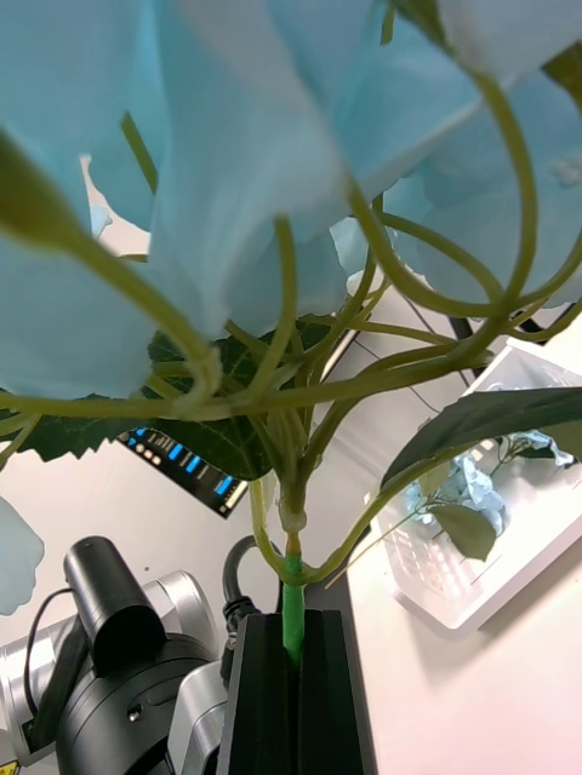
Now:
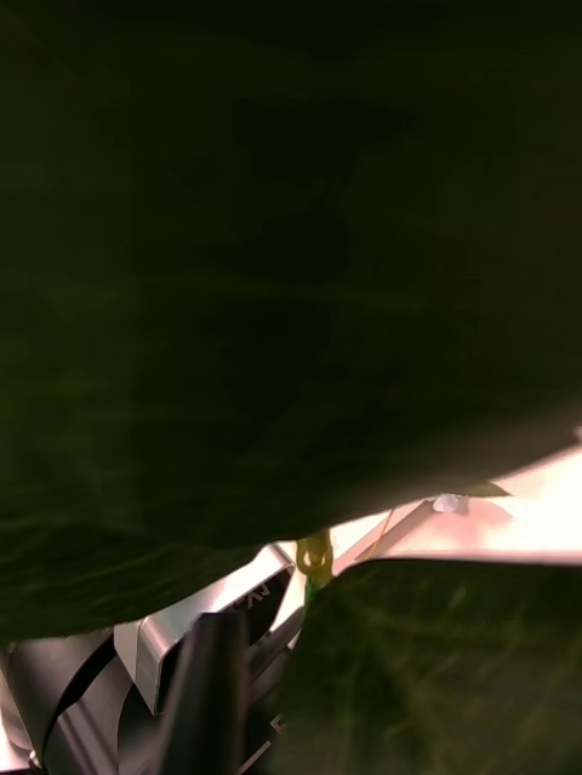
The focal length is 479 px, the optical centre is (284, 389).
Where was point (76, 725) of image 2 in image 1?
out of view
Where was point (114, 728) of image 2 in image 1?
out of view
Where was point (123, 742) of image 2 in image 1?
out of view
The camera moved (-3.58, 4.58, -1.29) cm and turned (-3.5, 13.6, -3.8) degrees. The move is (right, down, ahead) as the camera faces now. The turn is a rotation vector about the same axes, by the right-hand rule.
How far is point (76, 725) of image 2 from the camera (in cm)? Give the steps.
In image 1: out of view, so can't triangulate
Depth ≈ 16.0 cm
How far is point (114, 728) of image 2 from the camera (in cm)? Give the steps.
In image 1: out of view, so can't triangulate
Depth ≈ 15.3 cm
